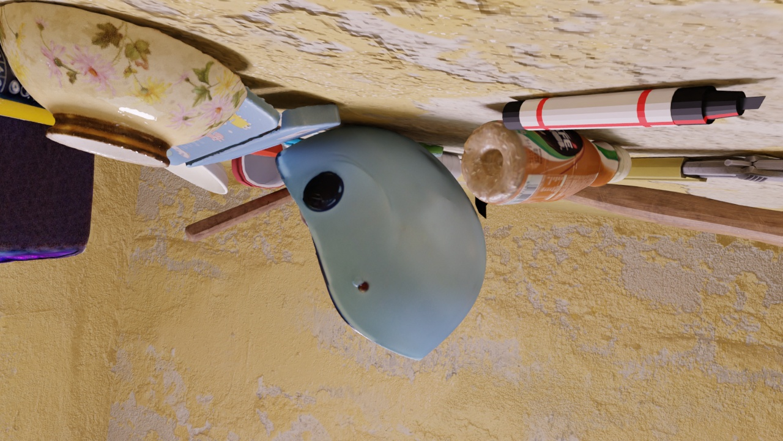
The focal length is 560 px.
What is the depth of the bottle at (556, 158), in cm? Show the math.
Edge pixels: (461, 162), (631, 162)
Actual size across the view ≈ 13.2 cm
Size in the image = 631 − 461 = 170 px
Depth = focal length × actual size / size in the image = 560 × 13.2 / 170 = 43.5 cm
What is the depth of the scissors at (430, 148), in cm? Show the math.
Edge pixels: (308, 135), (443, 153)
Actual size across the view ≈ 16.4 cm
Size in the image = √((443 − 308)² + (153 − 135)²) = 136 px
Depth = focal length × actual size / size in the image = 560 × 16.4 / 136 = 67.5 cm
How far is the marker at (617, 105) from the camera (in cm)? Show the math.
Edge pixels: (502, 115), (762, 102)
Actual size across the view ≈ 14.2 cm
Size in the image = √((762 − 502)² + (115 − 102)²) = 260 px
Depth = focal length × actual size / size in the image = 560 × 14.2 / 260 = 30.6 cm
